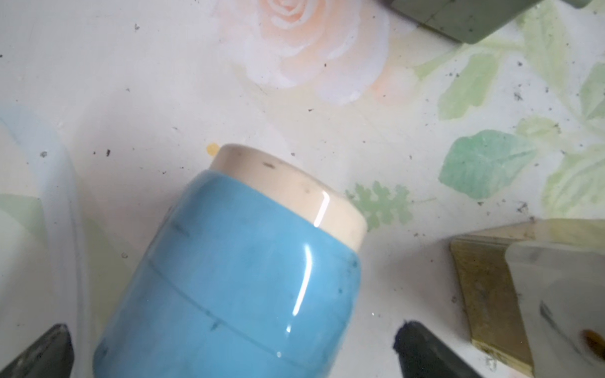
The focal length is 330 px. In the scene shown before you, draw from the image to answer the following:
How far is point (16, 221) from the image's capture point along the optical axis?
13.2 cm

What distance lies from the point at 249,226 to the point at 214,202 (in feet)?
0.037

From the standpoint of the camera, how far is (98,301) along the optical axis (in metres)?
0.140

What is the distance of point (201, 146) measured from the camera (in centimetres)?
15.5

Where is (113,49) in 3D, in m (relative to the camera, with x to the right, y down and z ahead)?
(-0.094, -0.065, 0.147)

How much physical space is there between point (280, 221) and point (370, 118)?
112mm

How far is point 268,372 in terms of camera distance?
3.08 inches

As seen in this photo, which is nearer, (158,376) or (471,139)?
(158,376)

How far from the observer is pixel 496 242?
15.5 cm

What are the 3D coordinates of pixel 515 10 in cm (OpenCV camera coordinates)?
(9.0, -7.3, 15.9)

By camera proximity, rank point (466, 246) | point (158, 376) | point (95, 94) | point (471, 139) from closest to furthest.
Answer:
point (158, 376) < point (95, 94) < point (466, 246) < point (471, 139)

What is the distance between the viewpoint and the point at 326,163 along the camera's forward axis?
0.170 m

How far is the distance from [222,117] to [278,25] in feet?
0.180

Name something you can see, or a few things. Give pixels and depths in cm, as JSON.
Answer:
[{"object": "blue sharpener", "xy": [227, 306], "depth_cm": 7.4}]

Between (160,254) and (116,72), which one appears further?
(116,72)

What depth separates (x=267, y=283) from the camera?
77mm

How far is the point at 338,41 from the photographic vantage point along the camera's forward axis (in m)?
0.176

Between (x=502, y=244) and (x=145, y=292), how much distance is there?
0.137 m
